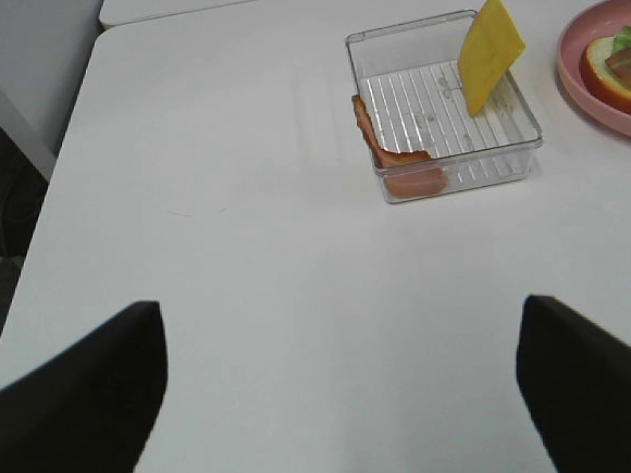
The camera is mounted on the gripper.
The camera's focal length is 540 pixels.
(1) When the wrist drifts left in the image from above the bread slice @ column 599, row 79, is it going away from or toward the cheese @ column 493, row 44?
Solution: Toward
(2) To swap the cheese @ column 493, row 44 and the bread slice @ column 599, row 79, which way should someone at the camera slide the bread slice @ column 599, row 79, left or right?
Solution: Left
